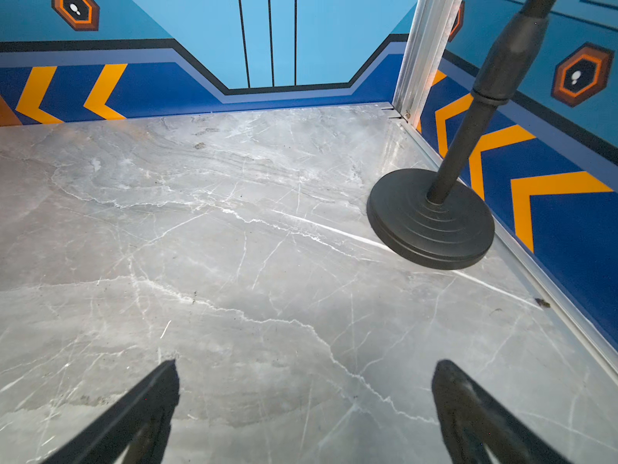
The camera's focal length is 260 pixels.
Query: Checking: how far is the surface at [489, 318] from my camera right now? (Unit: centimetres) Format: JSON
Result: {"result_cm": 19.4}
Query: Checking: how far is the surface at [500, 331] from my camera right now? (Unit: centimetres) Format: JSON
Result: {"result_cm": 18.8}
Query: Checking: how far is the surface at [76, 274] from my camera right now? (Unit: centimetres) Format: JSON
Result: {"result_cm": 20.1}
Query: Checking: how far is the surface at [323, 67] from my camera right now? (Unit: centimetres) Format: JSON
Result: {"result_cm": 40.0}
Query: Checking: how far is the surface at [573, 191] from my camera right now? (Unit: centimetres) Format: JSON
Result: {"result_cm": 25.1}
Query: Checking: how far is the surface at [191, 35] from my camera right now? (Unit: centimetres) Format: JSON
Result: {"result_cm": 33.7}
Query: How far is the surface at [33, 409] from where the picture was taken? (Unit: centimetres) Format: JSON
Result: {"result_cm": 14.7}
